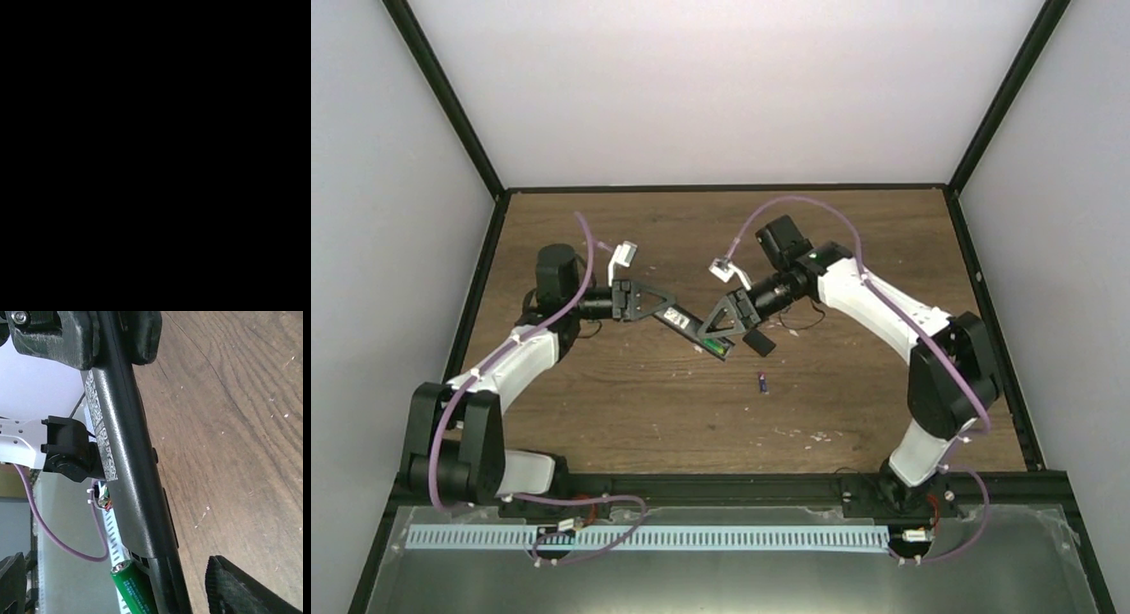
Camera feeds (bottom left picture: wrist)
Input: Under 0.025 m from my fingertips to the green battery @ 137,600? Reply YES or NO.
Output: YES
